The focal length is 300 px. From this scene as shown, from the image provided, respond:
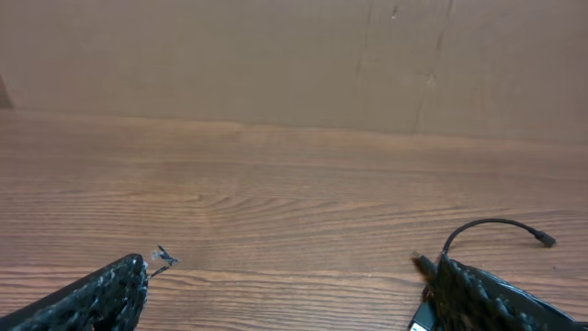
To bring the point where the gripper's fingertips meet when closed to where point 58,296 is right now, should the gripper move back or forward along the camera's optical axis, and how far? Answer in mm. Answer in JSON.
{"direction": "back", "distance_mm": 30}

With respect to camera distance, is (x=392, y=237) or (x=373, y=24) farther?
(x=373, y=24)

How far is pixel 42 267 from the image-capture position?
0.284 meters

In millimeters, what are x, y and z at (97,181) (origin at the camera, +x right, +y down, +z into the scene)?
(-270, 21, 407)

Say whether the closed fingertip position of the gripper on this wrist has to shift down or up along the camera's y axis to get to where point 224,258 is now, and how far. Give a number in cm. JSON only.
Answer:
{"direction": "down", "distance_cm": 6.2}

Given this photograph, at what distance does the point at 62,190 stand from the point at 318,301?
35.2 centimetres

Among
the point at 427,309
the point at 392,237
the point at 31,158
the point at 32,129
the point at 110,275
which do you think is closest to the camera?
the point at 110,275

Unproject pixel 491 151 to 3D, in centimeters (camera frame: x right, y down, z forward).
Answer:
(39.9, -3.0, 60.0)

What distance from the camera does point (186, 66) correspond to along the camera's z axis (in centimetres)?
56.0

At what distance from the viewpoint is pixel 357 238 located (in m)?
0.352

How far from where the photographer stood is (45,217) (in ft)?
1.117

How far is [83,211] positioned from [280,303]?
26.3 centimetres

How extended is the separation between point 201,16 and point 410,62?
397 mm

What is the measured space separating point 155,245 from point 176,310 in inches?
3.36

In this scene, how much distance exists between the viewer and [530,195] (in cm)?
46.5

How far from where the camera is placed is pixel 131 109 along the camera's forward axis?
0.593 metres

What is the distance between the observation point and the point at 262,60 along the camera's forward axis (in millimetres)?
561

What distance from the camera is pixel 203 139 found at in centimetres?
54.2

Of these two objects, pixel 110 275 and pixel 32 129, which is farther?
pixel 32 129

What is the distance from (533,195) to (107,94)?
0.773 meters

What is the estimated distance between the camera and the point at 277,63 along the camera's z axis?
56.7cm

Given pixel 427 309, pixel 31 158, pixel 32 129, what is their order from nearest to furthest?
pixel 427 309
pixel 31 158
pixel 32 129

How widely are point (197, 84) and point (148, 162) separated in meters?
0.197

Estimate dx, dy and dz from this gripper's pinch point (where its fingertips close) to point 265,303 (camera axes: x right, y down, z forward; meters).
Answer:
(-0.026, 0.091, 0.174)

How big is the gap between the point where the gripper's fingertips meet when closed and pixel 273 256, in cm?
23.2

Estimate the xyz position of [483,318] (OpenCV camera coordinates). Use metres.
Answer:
(0.046, 0.037, 0.073)

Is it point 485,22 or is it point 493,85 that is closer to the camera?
point 485,22
